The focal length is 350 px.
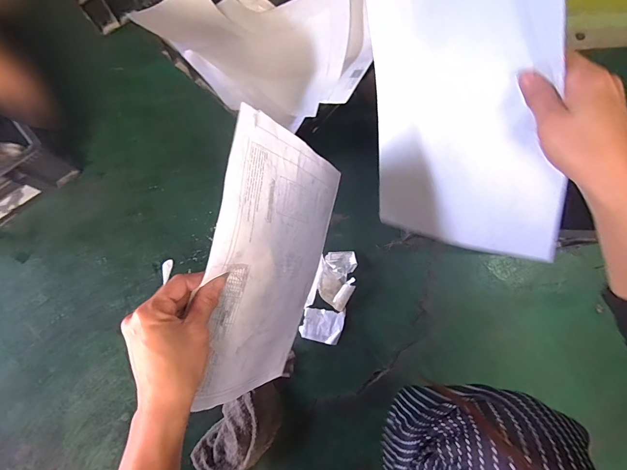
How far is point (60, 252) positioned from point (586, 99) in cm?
74.9

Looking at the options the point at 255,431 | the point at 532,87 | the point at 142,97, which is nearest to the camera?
the point at 532,87

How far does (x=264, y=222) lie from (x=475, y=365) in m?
0.478

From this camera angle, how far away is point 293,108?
544mm

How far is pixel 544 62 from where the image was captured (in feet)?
0.904

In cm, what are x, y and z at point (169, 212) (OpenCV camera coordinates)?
(-26.0, -4.0, 63.0)

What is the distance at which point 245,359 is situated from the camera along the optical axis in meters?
0.375

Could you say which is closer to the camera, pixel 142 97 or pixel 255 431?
pixel 255 431

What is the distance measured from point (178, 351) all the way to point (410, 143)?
1.074ft

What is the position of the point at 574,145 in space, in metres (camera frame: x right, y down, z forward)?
(0.192, -0.066, 0.258)

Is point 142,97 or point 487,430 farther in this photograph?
point 142,97

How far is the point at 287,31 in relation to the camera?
628 mm

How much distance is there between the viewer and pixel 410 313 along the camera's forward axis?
0.605 meters

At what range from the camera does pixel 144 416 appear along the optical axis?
257 millimetres

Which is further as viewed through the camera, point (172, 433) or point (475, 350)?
point (475, 350)

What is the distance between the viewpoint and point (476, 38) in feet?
1.038

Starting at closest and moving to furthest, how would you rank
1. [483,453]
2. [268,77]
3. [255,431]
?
[483,453], [255,431], [268,77]

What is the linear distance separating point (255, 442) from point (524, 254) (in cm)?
47.2

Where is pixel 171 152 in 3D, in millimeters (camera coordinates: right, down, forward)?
(-262, -153, 649)

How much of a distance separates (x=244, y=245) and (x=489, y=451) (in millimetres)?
253

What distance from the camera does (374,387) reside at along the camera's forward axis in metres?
0.589

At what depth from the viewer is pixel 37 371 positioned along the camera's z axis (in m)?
0.573

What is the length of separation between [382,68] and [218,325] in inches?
13.26
